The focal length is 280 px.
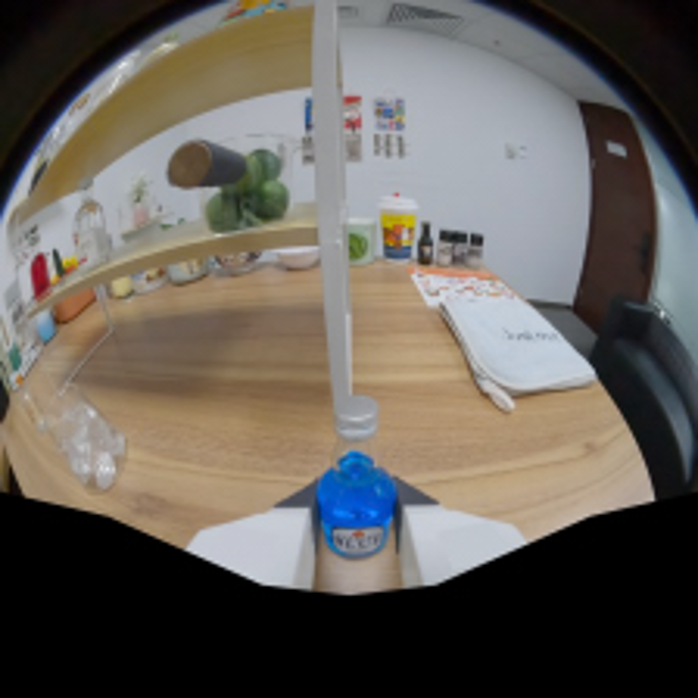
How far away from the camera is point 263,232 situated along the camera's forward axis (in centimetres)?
12.7

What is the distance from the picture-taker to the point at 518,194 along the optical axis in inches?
61.42

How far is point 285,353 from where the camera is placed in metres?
0.312

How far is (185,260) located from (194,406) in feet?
0.541

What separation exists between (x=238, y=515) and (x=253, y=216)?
0.192 meters

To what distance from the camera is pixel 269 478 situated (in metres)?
0.182

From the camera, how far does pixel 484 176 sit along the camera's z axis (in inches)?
59.72

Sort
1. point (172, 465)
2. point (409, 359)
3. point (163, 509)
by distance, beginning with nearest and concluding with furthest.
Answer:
point (163, 509)
point (172, 465)
point (409, 359)

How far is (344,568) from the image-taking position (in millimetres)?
127

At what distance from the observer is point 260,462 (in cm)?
19.3

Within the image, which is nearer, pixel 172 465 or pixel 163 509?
pixel 163 509

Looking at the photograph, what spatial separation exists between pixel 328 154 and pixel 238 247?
0.224 ft

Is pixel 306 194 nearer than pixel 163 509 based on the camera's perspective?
No

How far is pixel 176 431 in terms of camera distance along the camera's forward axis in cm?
21.3

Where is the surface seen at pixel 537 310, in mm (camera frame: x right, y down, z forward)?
(1772, -385, 2095)

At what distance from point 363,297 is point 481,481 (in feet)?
1.083

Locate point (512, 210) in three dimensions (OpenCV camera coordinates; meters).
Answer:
(1.291, -1.113, 1.645)

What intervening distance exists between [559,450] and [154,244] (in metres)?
0.387

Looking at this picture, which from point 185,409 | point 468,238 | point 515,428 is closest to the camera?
point 515,428

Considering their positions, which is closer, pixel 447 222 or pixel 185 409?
pixel 185 409

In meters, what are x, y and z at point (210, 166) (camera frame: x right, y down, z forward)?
(-0.048, -0.063, 0.067)

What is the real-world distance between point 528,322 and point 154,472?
1.573 ft

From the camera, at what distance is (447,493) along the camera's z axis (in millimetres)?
167
